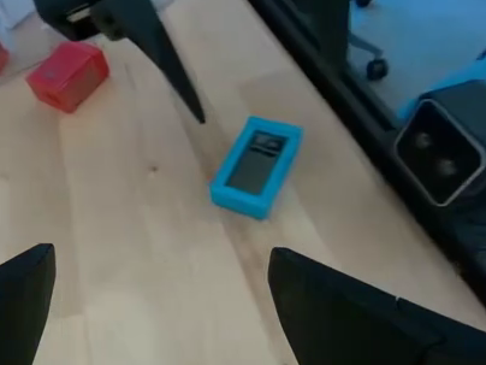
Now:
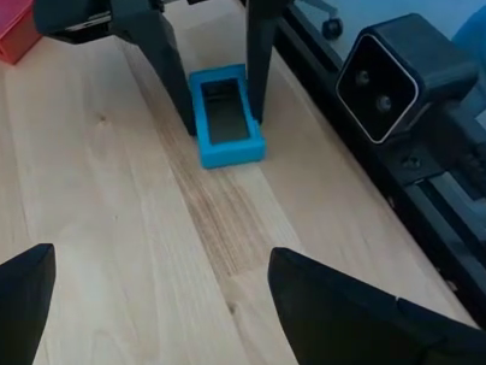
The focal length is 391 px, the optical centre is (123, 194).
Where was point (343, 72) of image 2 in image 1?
[401, 133]
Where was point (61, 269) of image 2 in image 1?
[111, 316]
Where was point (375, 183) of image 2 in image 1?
[438, 245]
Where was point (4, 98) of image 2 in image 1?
[59, 144]
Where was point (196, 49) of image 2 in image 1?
[249, 103]
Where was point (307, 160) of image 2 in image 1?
[362, 218]
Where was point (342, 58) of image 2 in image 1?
[397, 115]
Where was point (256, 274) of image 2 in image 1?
hidden
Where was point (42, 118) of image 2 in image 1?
[95, 165]
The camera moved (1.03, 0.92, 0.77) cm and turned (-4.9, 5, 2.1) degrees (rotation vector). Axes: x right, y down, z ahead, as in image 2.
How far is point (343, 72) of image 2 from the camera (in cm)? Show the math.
In image 1: (401, 133)
Lens distortion: small
Without the rotation = (401, 133) rotated by (4.9, -5, -2.1) degrees = (354, 93)
Parallax in y = 93 - 72 = 21 px
Pixels from centre = 93 - 194 = -101 px
Depth = (focal length * move down - pixels from centre * move ahead) / parallax = (391 * 0.92 - (-101) * 0.77) / 21 = (359.72 - (-77.77)) / 21 = 437.49 / 21 = 20.8 cm
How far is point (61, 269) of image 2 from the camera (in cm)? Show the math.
In image 1: (111, 316)
Lens distortion: small
Without the rotation = (111, 316) rotated by (4.9, -5, -2.1) degrees = (81, 282)
Parallax in x = 81 - 61 = 20 px
Pixels from centre = 81 - 123 = -42 px
Depth = (focal length * move right - pixels from centre * move ahead) / parallax = (391 * 1.03 - (-42) * 0.77) / 20 = (402.73 - (-32.34)) / 20 = 435.07 / 20 = 21.8 cm
